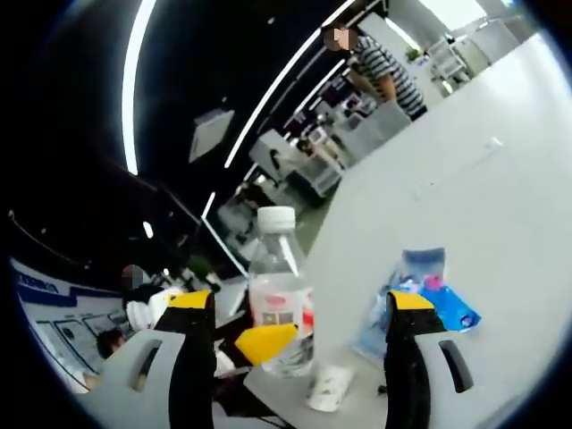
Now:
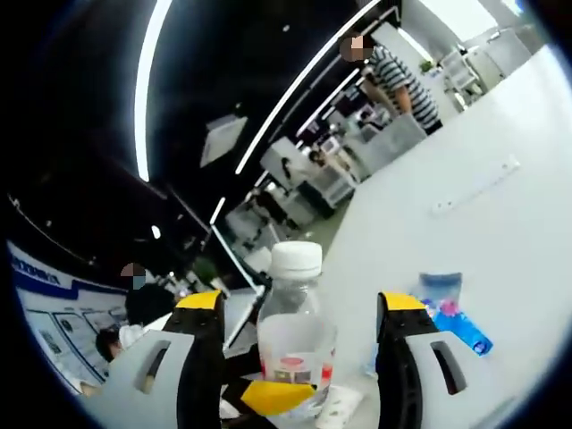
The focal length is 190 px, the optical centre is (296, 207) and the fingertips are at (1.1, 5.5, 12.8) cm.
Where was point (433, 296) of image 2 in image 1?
[417, 271]
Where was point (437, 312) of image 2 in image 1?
[421, 287]
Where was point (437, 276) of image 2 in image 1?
[420, 252]
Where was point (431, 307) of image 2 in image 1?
[415, 283]
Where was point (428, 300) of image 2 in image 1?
[412, 276]
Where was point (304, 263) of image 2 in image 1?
[281, 217]
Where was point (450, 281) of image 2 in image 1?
[433, 257]
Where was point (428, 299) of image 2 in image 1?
[412, 275]
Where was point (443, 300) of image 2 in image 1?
[427, 275]
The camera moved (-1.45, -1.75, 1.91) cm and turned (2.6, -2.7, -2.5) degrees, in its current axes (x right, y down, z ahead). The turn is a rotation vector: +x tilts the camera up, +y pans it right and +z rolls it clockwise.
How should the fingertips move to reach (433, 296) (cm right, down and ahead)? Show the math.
Same point in image 1: (417, 271)
Lens distortion: too large to triangulate
Depth: about 23.6 cm
Right of the camera: about 23.5 cm
Down from the camera: about 15.2 cm
From the fingertips = (right, down, depth) - fingertips = (23.5, 15.2, 23.6) - (1.1, 5.5, 12.8) = (22.4, 9.7, 10.8) cm
Between the fingers? no
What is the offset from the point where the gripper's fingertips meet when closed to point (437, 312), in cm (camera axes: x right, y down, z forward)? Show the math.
Same point in image 1: (421, 287)
Lens distortion: too large to triangulate
Depth: about 19.6 cm
Right of the camera: about 21.5 cm
Down from the camera: about 16.0 cm
From the fingertips = (right, down, depth) - fingertips = (21.5, 16.0, 19.6) - (1.1, 5.5, 12.8) = (20.4, 10.5, 6.8) cm
Between the fingers? no
